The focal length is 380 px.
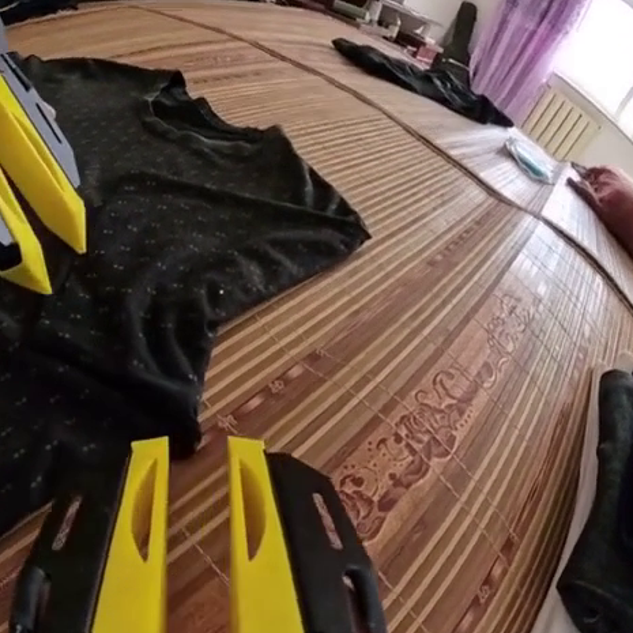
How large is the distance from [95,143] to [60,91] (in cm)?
18.5

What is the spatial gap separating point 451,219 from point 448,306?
8.20 inches

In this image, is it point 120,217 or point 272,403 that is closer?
point 272,403

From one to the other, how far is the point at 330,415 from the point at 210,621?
0.151 metres

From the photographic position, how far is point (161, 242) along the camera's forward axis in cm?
31.4

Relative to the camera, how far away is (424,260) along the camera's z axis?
439 mm

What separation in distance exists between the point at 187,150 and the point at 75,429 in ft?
1.157

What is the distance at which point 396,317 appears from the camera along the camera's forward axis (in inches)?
13.86

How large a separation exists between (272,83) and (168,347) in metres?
0.605

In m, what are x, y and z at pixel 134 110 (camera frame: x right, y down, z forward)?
(-0.221, -0.289, 0.449)

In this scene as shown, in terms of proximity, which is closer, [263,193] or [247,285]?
[247,285]

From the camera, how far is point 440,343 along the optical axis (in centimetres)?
33.8

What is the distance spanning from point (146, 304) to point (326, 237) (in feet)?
0.633

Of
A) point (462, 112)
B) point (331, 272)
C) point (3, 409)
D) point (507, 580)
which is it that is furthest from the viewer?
point (462, 112)

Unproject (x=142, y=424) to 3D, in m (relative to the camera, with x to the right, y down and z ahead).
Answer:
(-0.105, 0.064, 0.210)

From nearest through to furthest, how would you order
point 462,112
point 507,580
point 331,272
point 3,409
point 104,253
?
point 3,409, point 507,580, point 104,253, point 331,272, point 462,112

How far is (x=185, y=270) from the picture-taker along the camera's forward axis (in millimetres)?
304

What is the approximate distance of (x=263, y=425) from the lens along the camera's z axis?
0.804ft

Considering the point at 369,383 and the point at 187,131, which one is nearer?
the point at 369,383

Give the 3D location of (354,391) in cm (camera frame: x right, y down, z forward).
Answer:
(2.8, 5.3, 27.7)

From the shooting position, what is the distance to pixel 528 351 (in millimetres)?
382

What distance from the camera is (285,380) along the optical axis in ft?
0.916

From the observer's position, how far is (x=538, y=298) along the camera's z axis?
45.6 cm
